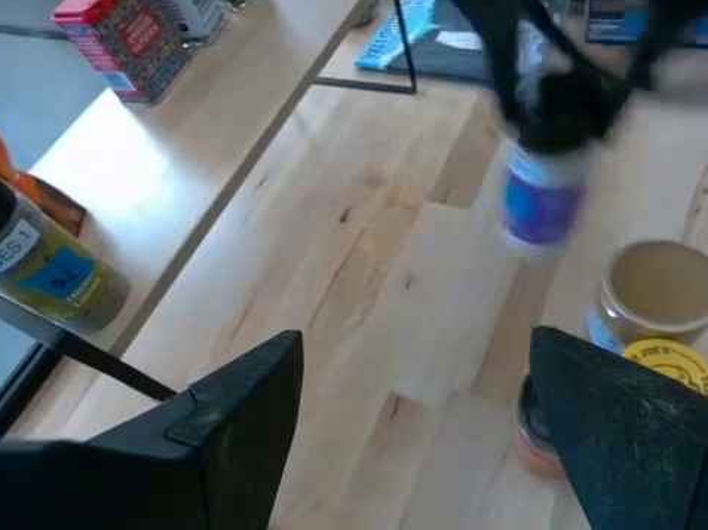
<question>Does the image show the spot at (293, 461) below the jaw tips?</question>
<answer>Yes.</answer>
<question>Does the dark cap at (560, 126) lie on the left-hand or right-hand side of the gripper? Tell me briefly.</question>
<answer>Right, as far as I can tell.</answer>
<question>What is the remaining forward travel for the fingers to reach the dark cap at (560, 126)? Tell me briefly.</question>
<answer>13.4 centimetres from the fingertips.</answer>
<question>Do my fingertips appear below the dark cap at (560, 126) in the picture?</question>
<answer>Yes.</answer>
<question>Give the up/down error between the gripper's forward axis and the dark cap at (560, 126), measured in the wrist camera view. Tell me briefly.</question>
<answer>4.1 centimetres up.</answer>
